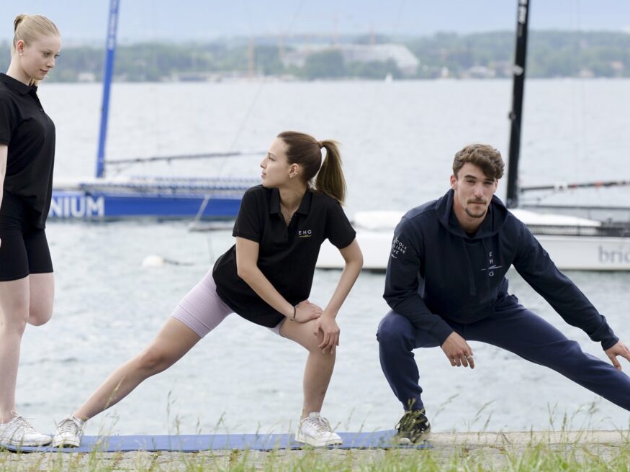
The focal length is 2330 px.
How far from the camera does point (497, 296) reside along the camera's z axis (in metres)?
10.2

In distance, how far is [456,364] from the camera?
32.4ft

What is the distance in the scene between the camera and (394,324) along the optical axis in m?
9.85

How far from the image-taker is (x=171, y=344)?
9969mm

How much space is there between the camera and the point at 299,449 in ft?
32.1

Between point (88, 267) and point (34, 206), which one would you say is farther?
point (88, 267)

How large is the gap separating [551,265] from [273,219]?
1240mm

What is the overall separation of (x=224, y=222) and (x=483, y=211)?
5017cm

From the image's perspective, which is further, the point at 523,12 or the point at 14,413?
the point at 523,12

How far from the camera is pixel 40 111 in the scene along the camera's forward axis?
9.81m

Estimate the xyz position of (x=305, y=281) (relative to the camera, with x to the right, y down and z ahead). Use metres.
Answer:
(-0.04, 0.20, 10.05)

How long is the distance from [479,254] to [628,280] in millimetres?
33357

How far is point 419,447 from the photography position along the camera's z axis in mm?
9675

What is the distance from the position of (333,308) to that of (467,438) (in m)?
0.91

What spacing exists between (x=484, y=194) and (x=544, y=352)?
2.95ft

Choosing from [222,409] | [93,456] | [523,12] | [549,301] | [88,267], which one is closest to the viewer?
[93,456]

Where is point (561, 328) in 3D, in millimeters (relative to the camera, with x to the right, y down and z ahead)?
(3549, 1334, 33524)

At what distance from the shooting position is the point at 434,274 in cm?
998

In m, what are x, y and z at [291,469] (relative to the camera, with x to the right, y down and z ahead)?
(-0.08, 0.85, 8.52)

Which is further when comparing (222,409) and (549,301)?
(222,409)

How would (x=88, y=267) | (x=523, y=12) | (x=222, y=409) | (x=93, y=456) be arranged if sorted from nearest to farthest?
1. (x=93, y=456)
2. (x=222, y=409)
3. (x=523, y=12)
4. (x=88, y=267)

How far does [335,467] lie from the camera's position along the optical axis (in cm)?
884

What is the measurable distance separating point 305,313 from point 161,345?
0.64 meters
